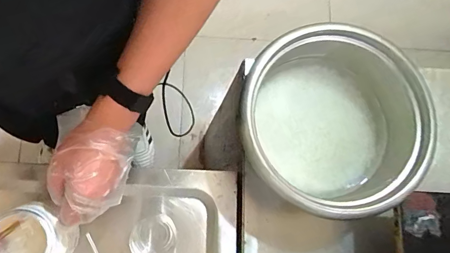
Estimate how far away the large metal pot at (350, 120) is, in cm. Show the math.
Endpoints: (239, 125), (437, 125)
Physical size ≈ 28.5 cm
Size in pixels = 437 - 239 = 198 px
Focal length ≈ 360 px
Depth = focal length · physical size / size in pixels = 360 · 28.5 / 198 = 51.8 cm
